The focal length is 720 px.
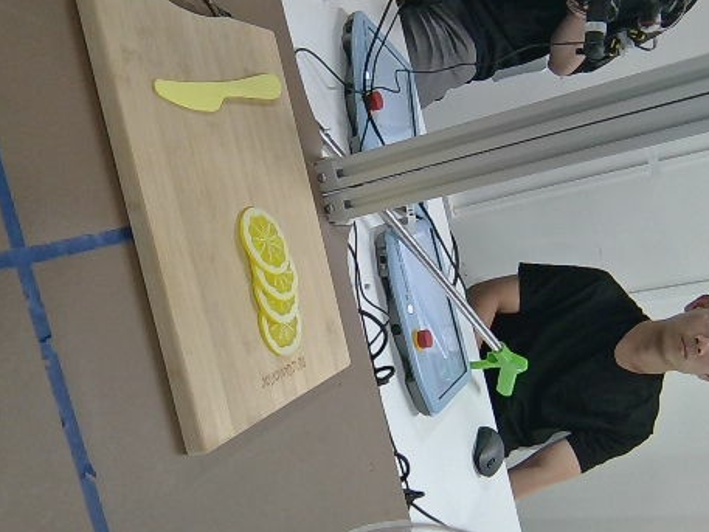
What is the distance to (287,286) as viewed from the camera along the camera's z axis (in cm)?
60.1

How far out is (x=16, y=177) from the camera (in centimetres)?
41.3

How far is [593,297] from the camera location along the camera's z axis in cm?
173.8

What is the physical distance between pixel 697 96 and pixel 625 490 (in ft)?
7.84

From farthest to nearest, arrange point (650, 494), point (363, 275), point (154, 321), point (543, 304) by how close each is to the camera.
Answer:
point (650, 494) → point (543, 304) → point (363, 275) → point (154, 321)

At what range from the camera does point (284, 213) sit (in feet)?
2.10

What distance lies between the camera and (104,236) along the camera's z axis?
1.526 ft

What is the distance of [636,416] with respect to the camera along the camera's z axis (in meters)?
1.69

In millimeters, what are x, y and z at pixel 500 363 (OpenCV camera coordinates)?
(267, 179, 1313)

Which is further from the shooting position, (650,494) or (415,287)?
(650,494)

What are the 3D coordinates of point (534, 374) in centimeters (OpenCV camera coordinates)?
(43.8, 26.5, 174.8)

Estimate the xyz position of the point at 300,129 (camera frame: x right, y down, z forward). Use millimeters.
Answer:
(-54, -136, 720)

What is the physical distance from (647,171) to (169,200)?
87.37 inches

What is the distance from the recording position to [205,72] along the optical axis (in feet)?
1.88

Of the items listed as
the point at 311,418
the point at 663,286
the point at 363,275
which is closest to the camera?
the point at 311,418

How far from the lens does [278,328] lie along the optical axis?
0.59 metres

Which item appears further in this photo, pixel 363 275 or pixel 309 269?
pixel 363 275

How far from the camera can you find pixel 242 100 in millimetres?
610

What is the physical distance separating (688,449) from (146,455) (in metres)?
2.51

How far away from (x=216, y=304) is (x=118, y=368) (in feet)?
0.31

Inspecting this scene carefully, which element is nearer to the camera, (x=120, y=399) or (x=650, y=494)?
(x=120, y=399)

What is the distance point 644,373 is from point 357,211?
124.0cm

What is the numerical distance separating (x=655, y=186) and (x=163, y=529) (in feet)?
7.51
